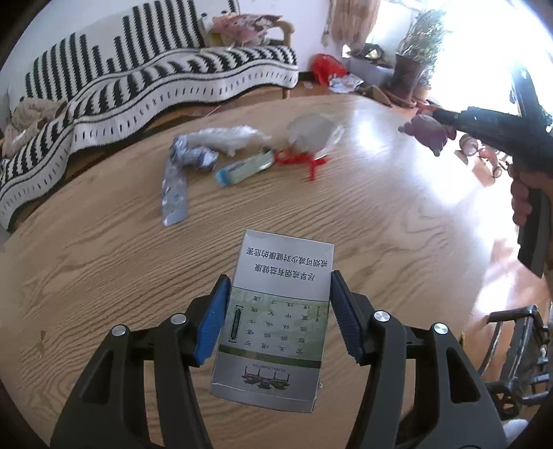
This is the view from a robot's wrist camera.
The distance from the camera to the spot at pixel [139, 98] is 55.0 cm.
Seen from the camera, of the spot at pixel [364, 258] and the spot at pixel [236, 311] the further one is the spot at pixel [364, 258].
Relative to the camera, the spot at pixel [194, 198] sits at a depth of 24.1 cm.
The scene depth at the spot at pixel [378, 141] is 35.4 cm.
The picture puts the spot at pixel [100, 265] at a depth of 17.8 cm.
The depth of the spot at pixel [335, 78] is 182.3 cm.
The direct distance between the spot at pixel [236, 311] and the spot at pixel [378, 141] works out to 39.0 cm.
